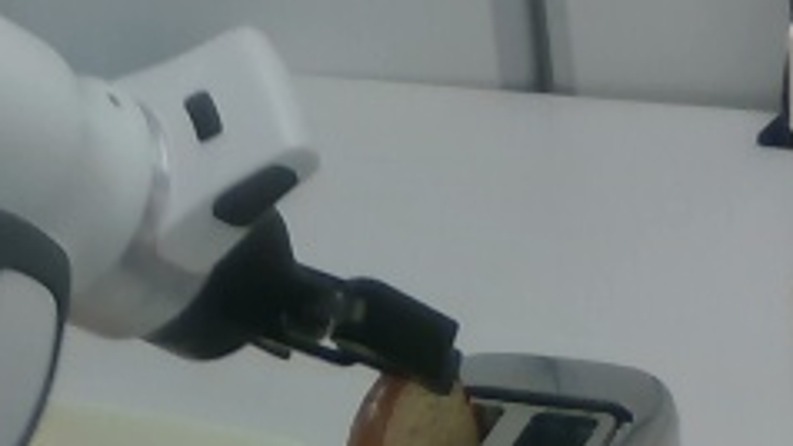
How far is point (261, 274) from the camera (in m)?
0.795
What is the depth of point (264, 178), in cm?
73.4
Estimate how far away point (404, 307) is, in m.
0.815
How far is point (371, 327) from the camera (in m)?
0.804
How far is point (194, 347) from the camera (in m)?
0.809
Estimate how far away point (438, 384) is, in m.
0.882
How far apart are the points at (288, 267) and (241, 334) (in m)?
0.033
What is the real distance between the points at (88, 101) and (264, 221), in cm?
11.5
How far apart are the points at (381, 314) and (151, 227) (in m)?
0.121
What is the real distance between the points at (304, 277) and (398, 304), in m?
0.039
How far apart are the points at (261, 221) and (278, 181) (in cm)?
6.0
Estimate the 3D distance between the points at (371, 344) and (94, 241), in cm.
14.0
